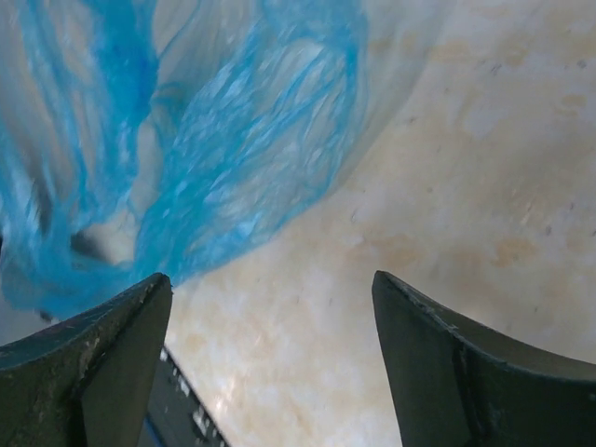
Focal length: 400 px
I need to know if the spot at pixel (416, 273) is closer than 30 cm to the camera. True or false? True
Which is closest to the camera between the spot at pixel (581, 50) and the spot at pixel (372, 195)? The spot at pixel (581, 50)
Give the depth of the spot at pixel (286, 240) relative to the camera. About 23.2 cm
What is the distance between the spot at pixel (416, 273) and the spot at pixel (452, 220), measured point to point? About 2.9 cm
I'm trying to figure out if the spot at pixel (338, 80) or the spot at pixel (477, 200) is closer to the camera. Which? The spot at pixel (477, 200)
